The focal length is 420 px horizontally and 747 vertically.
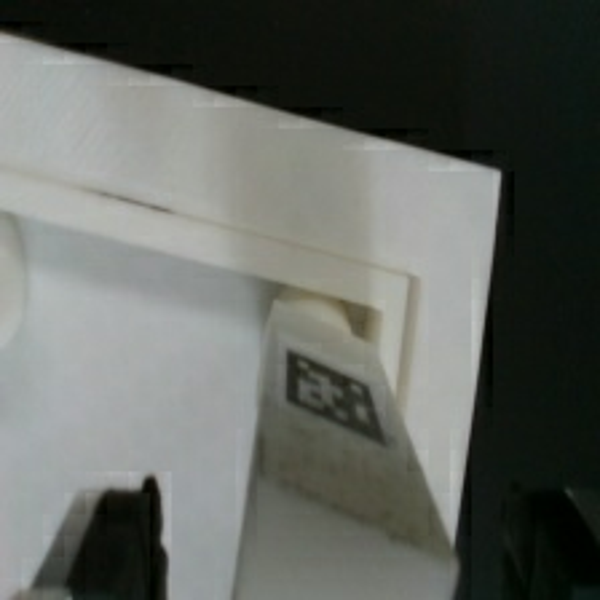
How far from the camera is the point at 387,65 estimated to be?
0.143m

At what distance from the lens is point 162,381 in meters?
0.153

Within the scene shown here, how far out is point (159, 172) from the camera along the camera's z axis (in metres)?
0.119

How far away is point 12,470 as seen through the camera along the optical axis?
6.09 inches

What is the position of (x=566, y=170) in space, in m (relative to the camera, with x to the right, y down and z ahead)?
(0.092, -0.025, 0.149)

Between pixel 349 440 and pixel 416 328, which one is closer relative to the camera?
pixel 349 440

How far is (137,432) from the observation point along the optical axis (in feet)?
0.508

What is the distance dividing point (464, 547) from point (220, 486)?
0.095 meters

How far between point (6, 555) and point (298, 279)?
12.9 centimetres

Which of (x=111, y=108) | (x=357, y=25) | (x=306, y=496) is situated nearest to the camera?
(x=306, y=496)

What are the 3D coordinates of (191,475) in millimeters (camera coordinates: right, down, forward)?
(-42, 38, 157)

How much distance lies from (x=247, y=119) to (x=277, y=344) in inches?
1.55

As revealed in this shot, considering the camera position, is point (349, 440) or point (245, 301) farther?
point (245, 301)

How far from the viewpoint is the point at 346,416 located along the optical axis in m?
0.085

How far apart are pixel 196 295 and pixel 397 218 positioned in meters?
0.072

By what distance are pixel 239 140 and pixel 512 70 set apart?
95 millimetres

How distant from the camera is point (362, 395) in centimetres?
9.6

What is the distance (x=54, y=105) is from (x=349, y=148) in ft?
0.263

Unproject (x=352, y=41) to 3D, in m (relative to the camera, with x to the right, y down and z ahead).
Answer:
(0.016, -0.048, 0.142)

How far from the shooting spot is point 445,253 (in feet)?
0.408

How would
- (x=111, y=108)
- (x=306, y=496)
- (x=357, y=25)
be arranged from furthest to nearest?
(x=357, y=25) → (x=111, y=108) → (x=306, y=496)

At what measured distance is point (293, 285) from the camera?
12.5 centimetres

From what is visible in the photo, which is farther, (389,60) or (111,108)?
(389,60)
